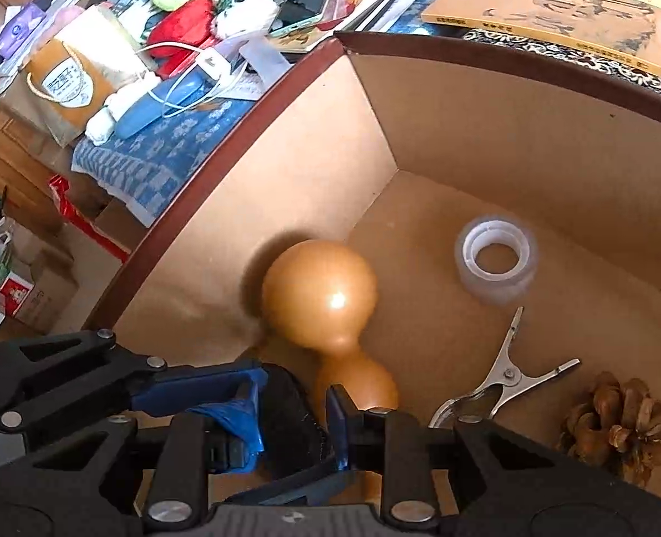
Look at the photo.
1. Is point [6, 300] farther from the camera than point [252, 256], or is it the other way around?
Point [6, 300].
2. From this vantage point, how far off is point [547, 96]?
13.4 cm.
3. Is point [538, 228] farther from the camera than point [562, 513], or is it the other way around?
Point [538, 228].
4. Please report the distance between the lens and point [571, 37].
26.4 cm.
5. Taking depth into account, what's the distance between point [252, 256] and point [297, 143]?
5.9 cm.
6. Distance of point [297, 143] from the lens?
18.7 cm.
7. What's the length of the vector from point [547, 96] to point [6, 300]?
192.0 cm.
